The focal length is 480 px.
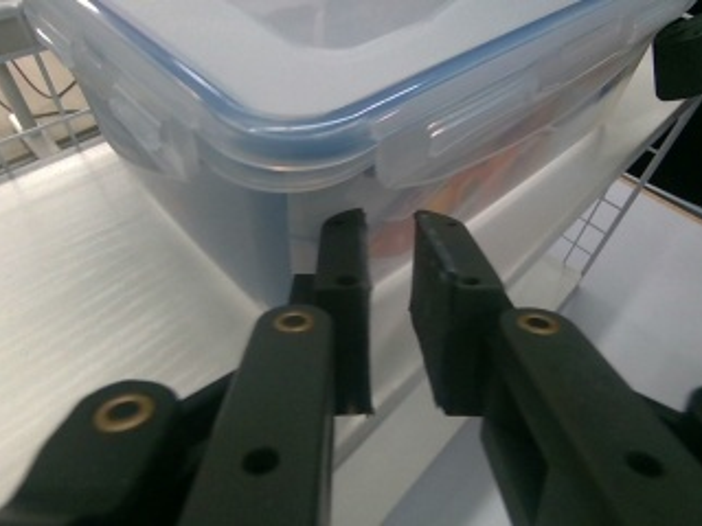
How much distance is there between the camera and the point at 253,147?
8.5cm

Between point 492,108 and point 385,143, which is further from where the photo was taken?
point 492,108

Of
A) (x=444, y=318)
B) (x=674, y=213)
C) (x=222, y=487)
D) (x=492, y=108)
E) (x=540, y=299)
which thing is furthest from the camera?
(x=674, y=213)

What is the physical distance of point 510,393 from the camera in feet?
0.225

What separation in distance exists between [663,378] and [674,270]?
122 millimetres

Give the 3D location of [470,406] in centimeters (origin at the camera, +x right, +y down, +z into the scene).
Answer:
(2.1, 2.5, 8.3)

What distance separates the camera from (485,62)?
10.9 cm

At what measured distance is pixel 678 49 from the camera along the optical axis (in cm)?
17.1

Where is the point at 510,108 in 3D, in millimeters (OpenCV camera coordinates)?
(42, -41, 124)

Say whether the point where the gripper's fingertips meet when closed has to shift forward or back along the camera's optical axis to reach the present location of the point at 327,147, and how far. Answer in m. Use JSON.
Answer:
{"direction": "back", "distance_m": 0.026}

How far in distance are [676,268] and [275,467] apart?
0.488m

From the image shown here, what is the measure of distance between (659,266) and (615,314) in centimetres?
8.3

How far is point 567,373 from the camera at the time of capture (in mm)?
60

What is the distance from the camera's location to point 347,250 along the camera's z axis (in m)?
0.092

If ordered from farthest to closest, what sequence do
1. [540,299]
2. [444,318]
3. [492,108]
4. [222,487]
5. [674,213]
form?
1. [674,213]
2. [540,299]
3. [492,108]
4. [444,318]
5. [222,487]

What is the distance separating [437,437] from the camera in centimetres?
30.4

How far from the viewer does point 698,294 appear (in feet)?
1.348

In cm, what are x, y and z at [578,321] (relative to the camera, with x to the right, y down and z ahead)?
(18.5, 4.7, 38.5)

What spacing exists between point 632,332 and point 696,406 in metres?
0.374

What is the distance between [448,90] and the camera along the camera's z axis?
10.2cm

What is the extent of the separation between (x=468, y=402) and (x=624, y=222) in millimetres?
460

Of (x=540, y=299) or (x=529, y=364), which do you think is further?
(x=540, y=299)

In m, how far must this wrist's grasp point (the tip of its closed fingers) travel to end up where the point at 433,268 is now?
0.024

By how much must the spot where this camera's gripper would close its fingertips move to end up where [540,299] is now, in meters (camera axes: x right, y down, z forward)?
(0.141, 0.027, 0.267)

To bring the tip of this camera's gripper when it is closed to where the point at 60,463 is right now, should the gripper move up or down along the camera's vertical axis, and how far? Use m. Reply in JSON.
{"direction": "down", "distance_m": 0.019}

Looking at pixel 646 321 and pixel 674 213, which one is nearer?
pixel 646 321

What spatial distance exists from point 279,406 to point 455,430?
27.8cm
